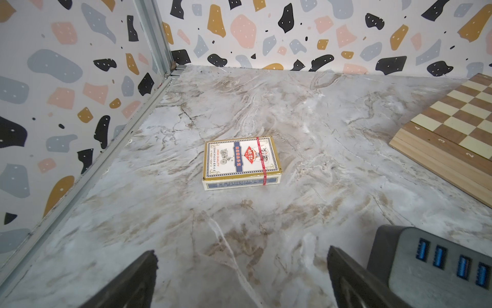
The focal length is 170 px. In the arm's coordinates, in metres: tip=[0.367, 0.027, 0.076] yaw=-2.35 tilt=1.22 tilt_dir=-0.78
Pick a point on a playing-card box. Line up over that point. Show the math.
Playing-card box: pixel (239, 162)
Spot straight below the gripper: (243, 283)
Error right in the picture ≈ -0.004 m
Error up in the picture ≈ 0.109 m
Picture right, in the arm's axes = (cos(yaw), sin(yaw)) = (cos(-2.35), sin(-2.35)) = (-0.703, -0.711)
Picture up, in the arm's axes = (-sin(yaw), cos(yaw)) = (0.711, -0.703)
Move = error right · picture right + error up · picture up = -0.004 · (-0.703, -0.711) + 0.109 · (0.711, -0.703) = (0.080, -0.074) m
New position = tip + move = (0.367, 0.027) + (0.080, -0.074) = (0.447, -0.047) m
Length of the move = √(0.080² + (-0.074)²) = 0.109 m
Lined up before the move (within 0.02 m)? 0.109 ≥ 0.02, so no
